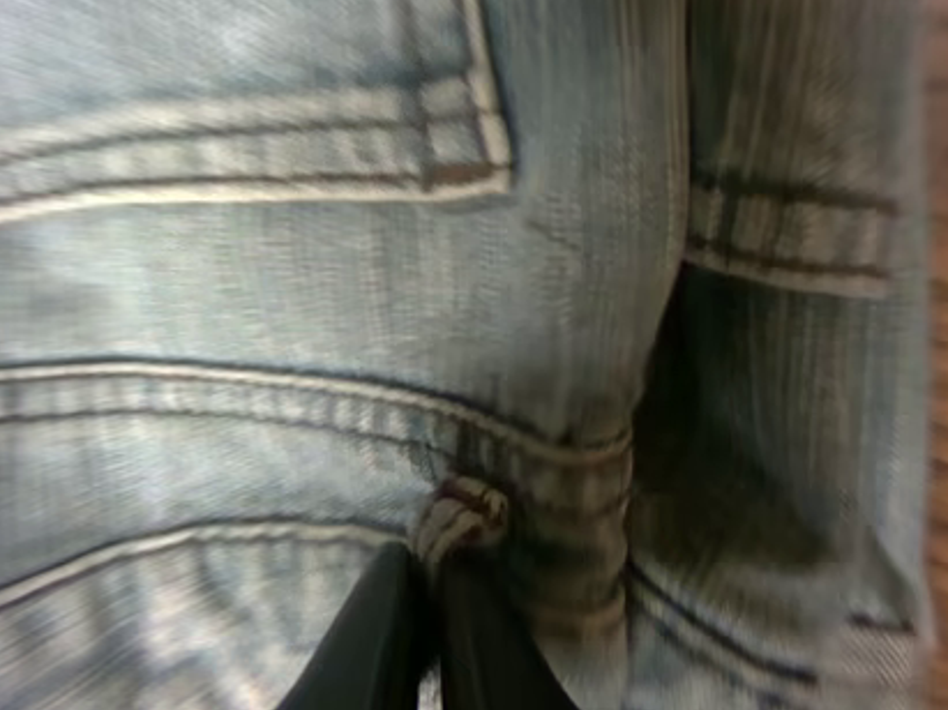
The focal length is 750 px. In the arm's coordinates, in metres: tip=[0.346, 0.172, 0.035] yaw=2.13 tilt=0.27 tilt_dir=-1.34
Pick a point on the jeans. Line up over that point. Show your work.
Jeans: pixel (252, 208)
Going straight down, the gripper lands at: (479, 451)
Offset right in the picture ≈ -0.042 m
Offset up in the picture ≈ 0.038 m
Picture right, in the arm's axes = (cos(yaw), sin(yaw)) = (cos(2.13), sin(2.13)) = (-0.531, 0.848)
Picture up, in the arm's axes = (-sin(yaw), cos(yaw)) = (-0.848, -0.531)
Move = offset right * picture right + offset up * picture up = -0.042 * (-0.531, 0.848) + 0.038 * (-0.848, -0.531) = (-0.010, -0.056) m
New position = tip + move = (0.346, 0.172) + (-0.010, -0.056) = (0.336, 0.116) m
Length of the move = sqrt((-0.010)^2 + (-0.056)^2) = 0.057 m
Lined up to begin with (within 0.02 m)? 0.057 >= 0.02, so no
